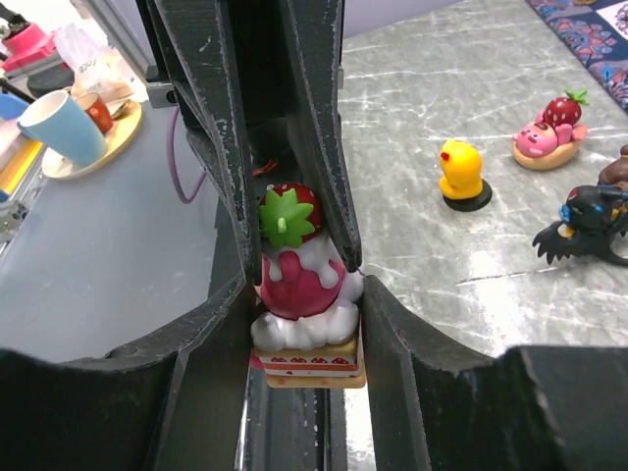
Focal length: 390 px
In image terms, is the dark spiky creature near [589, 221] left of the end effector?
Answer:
No
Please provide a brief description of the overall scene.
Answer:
A black gripper is holding a small toy shaped like a layered cake with a strawberry on top. Several other small figurines stand on a grey, mottled surface to the right, beside part of a patterned cloth. On the left, tableware and assorted items rest on a smooth grey surface.
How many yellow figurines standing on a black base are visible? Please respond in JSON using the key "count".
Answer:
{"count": 1}
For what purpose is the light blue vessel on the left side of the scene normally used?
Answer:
Holding drinks
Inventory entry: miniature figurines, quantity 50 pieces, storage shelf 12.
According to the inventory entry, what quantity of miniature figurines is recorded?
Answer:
50 pieces
